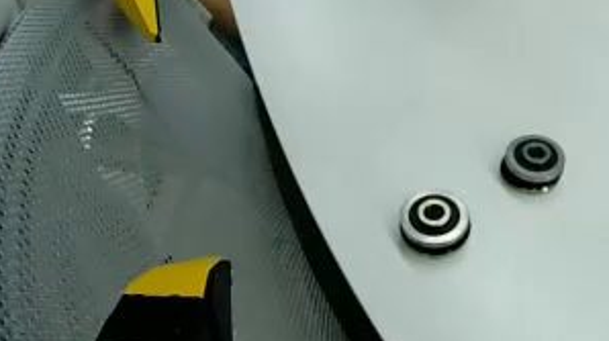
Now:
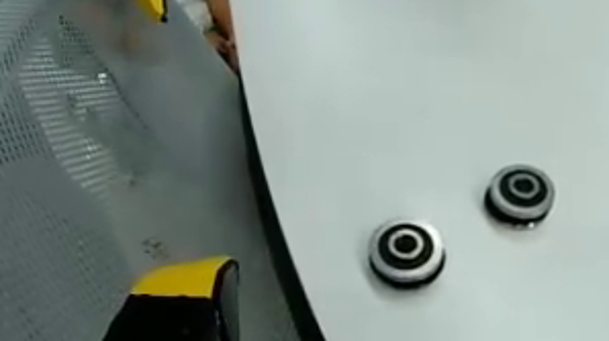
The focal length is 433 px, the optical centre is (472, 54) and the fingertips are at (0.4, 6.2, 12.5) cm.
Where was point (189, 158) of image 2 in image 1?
[210, 155]
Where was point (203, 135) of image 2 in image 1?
[221, 133]
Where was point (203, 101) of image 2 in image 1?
[219, 102]
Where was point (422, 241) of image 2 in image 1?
[449, 209]
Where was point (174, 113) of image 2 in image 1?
[193, 115]
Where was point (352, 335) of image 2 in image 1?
[390, 301]
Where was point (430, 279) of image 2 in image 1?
[458, 244]
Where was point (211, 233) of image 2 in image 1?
[233, 223]
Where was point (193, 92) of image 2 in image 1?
[208, 95]
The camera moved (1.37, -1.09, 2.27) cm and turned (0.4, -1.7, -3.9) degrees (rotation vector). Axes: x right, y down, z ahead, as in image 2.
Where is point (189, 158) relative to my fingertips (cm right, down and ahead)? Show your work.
In image 1: (210, 155)
Lens distortion: too large to triangulate
Depth by eye ~ 23.2 cm
Right of the camera ~ -18.4 cm
Down from the camera ~ 6.8 cm
From the fingertips = (right, down, depth) - fingertips = (-18.4, 6.8, 23.2) - (0.4, 6.2, 12.5) = (-18.8, 0.6, 10.7) cm
Between the fingers? no
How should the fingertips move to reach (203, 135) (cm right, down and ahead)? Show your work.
In image 1: (221, 133)
Lens distortion: too large to triangulate
Depth by eye ~ 25.9 cm
Right of the camera ~ -19.0 cm
Down from the camera ~ 5.8 cm
From the fingertips = (right, down, depth) - fingertips = (-19.0, 5.8, 25.9) - (0.4, 6.2, 12.5) = (-19.4, -0.4, 13.4) cm
Between the fingers? no
